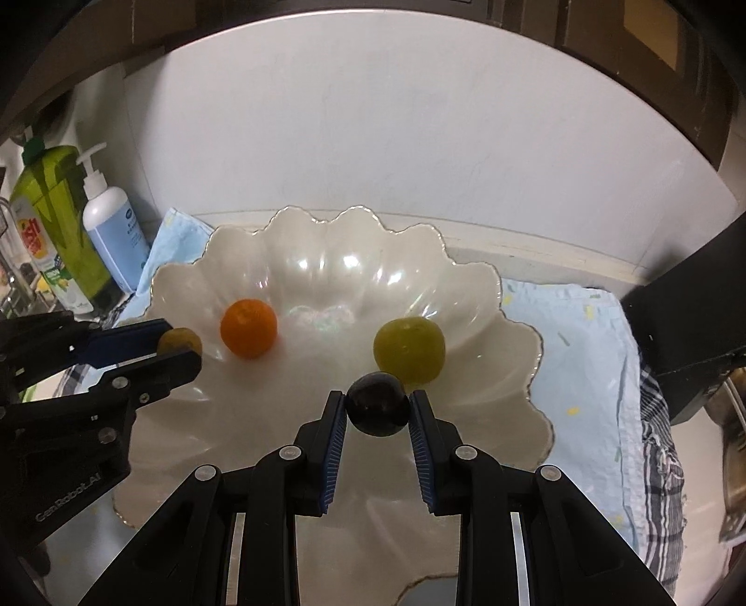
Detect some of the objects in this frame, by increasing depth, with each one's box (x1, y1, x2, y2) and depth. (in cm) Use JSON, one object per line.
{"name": "green round fruit", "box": [373, 317, 446, 386], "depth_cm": 17.5}
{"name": "orange tangerine", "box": [220, 299, 277, 359], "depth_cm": 19.0}
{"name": "light blue cloth", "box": [120, 209, 647, 553], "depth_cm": 20.7}
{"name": "white scalloped bowl", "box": [115, 207, 553, 606], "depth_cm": 24.3}

